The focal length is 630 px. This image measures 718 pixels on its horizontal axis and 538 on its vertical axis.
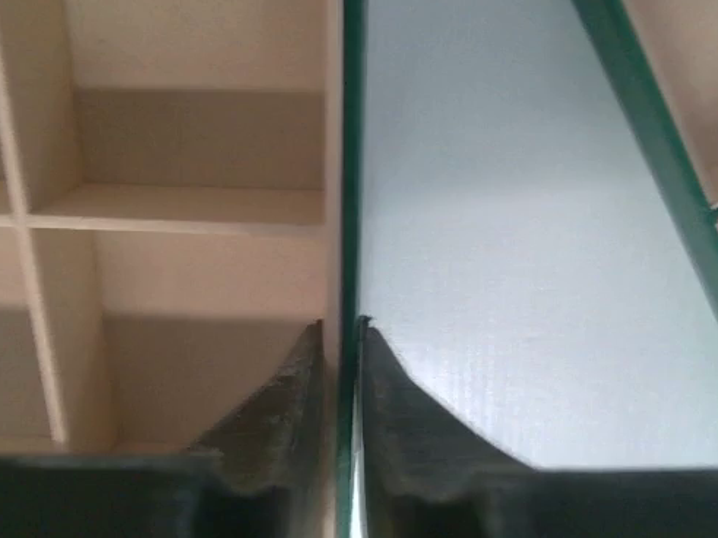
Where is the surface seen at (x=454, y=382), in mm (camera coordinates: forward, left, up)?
(192, -29, -34)

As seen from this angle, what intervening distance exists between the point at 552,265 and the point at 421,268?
36 mm

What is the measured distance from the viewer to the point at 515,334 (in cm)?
18.6

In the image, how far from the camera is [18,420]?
0.193m

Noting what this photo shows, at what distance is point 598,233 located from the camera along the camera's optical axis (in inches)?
6.85

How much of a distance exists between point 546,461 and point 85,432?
0.139 m

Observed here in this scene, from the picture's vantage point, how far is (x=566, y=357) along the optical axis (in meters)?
0.188

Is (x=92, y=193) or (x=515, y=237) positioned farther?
(x=515, y=237)

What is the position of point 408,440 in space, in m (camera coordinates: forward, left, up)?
(0.082, -0.006, -0.022)

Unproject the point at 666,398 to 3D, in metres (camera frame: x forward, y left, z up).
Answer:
(0.193, -0.094, -0.039)

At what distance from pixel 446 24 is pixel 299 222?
0.206 ft

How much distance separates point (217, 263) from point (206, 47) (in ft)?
0.187

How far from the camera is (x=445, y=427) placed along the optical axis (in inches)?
3.48

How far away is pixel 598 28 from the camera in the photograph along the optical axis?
0.474 ft

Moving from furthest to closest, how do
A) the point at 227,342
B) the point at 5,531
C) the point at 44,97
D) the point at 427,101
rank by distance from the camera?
1. the point at 227,342
2. the point at 427,101
3. the point at 44,97
4. the point at 5,531

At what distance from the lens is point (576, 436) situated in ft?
0.652

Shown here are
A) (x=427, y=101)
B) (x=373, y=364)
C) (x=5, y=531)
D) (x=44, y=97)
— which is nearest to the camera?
(x=5, y=531)

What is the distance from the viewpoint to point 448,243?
17.6 cm

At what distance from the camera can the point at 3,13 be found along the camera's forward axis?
0.409 feet

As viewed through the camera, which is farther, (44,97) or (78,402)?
(78,402)

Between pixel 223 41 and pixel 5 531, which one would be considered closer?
pixel 5 531

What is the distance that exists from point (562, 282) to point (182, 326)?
0.109 metres
